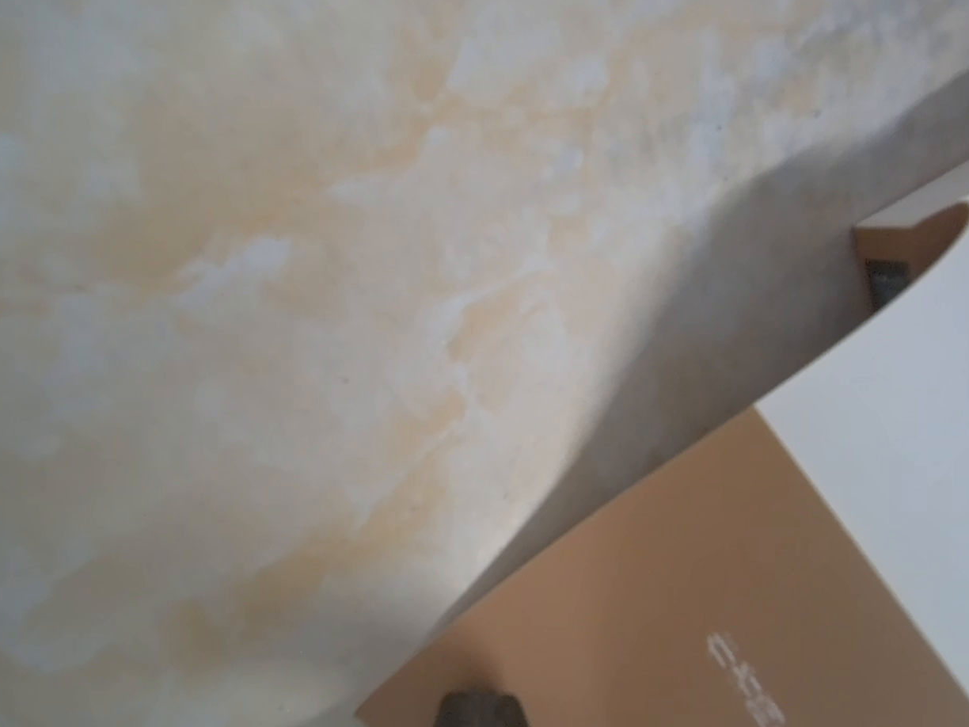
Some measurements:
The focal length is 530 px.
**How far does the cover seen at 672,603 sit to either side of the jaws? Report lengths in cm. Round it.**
3 centimeters to the right

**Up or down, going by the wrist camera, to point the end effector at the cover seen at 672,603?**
up

